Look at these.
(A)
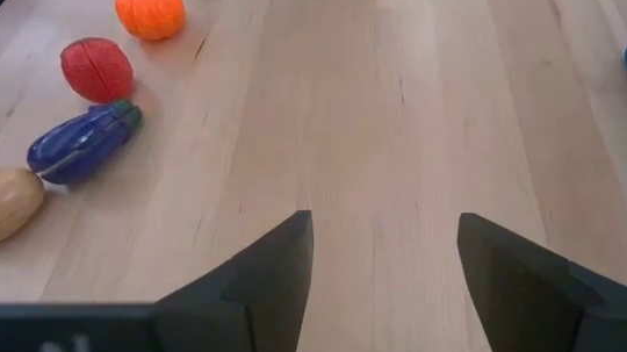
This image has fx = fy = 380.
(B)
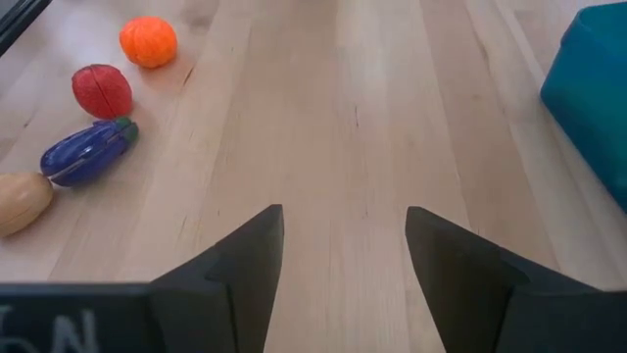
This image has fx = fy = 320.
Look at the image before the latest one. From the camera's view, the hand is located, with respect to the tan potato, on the right.
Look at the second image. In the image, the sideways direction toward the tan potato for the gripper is left.
